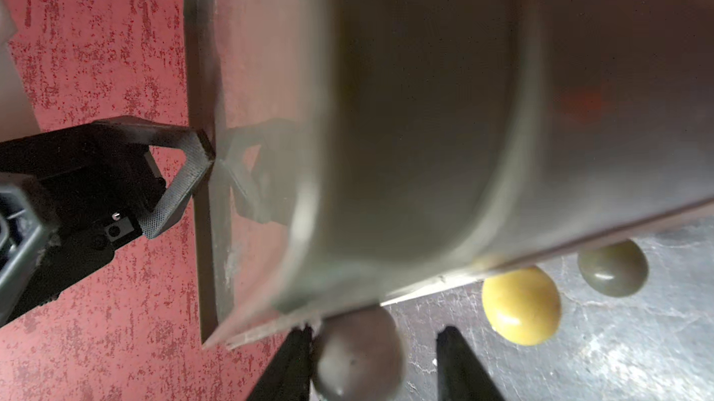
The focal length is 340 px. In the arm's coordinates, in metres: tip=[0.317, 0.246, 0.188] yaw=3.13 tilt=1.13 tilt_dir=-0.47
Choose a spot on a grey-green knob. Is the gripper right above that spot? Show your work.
Grey-green knob: pixel (359, 363)
Where the gripper would land: (527, 298)
Gap right in the picture ≈ 0.007 m (measured in the arm's xy plane; from this camera angle, the point appears left of the landing spot)
Gap up in the picture ≈ 0.002 m
Picture right, in the arm's axes = (cos(yaw), sin(yaw)) = (cos(3.13), sin(3.13)) = (-1.000, 0.012)
Picture up, in the arm's axes = (-sin(yaw), cos(yaw)) = (-0.012, -1.000)
Move = gap right · picture right + gap up · picture up = 0.007 · (-1.000, 0.012) + 0.002 · (-0.012, -1.000) = (-0.007, -0.002) m
Goal = tip + move = (0.317, 0.246) + (-0.007, -0.002) = (0.310, 0.244) m
Distance to move = √((-0.007)² + (-0.002)²) = 0.007 m
Lined up (within 0.02 m)? 0.007 < 0.02, so yes
